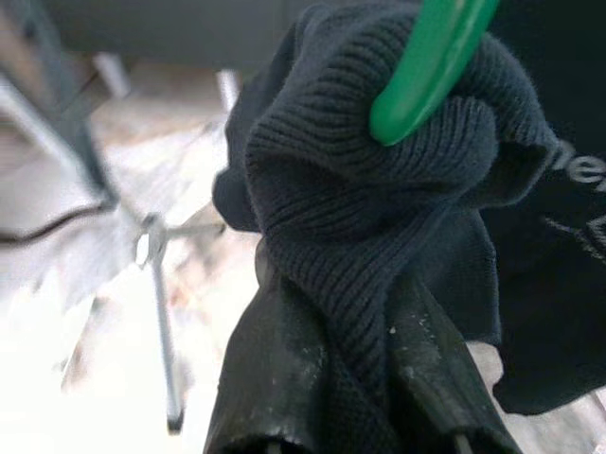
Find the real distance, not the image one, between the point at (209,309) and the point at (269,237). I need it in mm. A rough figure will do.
796 millimetres
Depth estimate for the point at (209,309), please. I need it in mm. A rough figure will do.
823 millimetres
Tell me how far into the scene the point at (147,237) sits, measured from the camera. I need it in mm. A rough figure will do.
589 millimetres
